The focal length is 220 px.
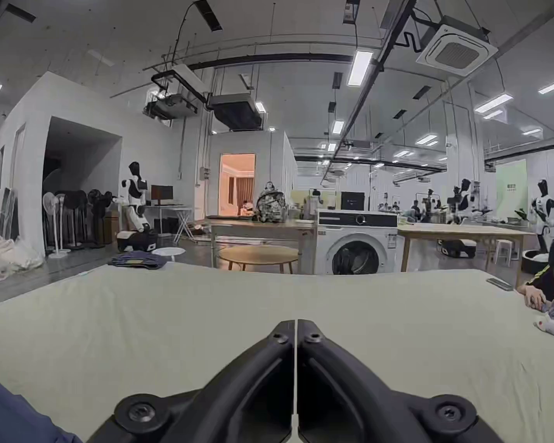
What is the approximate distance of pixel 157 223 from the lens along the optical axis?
16.859 feet

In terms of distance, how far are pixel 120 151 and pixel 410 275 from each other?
5529 millimetres

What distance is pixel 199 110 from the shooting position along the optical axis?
5840 millimetres

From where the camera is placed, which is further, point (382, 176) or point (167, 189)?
point (382, 176)

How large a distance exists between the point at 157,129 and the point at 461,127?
8.874 meters

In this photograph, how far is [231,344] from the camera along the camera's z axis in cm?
46.1

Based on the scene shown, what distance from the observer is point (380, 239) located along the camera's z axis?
144.4cm

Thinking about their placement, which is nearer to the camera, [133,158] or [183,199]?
[133,158]

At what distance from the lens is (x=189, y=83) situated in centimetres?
386.3

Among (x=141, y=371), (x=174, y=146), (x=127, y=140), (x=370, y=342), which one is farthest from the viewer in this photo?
(x=174, y=146)

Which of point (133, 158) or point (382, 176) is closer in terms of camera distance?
point (133, 158)

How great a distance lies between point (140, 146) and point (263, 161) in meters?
3.522

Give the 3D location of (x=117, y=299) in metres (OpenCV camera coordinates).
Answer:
(-0.521, 0.249, 0.572)

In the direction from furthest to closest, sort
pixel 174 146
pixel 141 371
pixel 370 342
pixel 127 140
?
pixel 174 146, pixel 127 140, pixel 370 342, pixel 141 371

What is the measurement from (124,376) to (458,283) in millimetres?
1219

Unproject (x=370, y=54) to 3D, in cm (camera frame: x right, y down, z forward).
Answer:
(148.3, -277.3, 273.0)

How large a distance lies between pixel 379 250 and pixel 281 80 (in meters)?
7.077

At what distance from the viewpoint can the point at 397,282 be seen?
85.9 cm

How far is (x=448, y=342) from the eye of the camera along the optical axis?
0.389 meters

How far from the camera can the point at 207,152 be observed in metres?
6.442

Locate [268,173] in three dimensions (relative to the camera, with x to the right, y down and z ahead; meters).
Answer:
(-0.270, -1.437, 6.527)

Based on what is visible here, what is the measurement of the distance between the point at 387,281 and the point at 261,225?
3.234 ft

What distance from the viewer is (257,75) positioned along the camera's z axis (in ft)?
20.267
